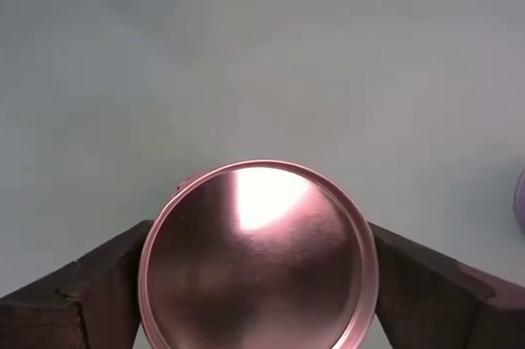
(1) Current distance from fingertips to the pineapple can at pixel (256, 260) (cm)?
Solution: Around 2.5 cm
